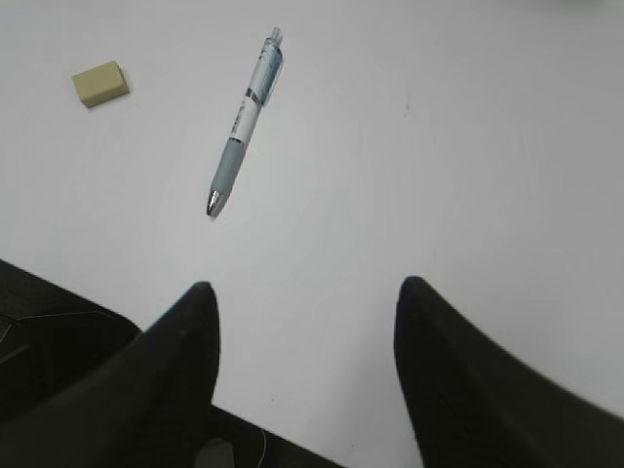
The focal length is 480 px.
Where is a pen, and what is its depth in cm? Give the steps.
Location: (267, 68)
Endpoints: (211, 216), (281, 32)
Apparent size = √((281 − 211)² + (216 − 32)²) = 197 px
True size ≈ 14.6 cm
Distance from the camera = focal length × true size ÷ apparent size = 480 × 14.6 ÷ 197 = 35.6 cm
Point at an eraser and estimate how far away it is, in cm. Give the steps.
Location: (100, 83)
Endpoints: (78, 92), (123, 75)
Apparent size = √((123 − 78)² + (92 − 75)²) = 48 px
True size ≈ 3.2 cm
Distance from the camera = focal length × true size ÷ apparent size = 480 × 3.2 ÷ 48 = 32.0 cm
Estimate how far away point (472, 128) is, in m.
0.336
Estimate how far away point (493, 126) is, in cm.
33.6
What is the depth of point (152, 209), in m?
0.319
